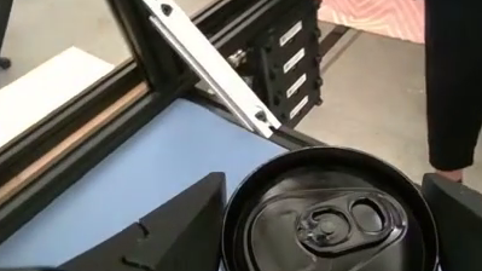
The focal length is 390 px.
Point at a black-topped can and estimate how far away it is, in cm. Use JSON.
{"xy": [330, 229], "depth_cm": 9.5}
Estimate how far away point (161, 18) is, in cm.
34.1
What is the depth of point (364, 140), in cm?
151.8
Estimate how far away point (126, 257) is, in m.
0.062
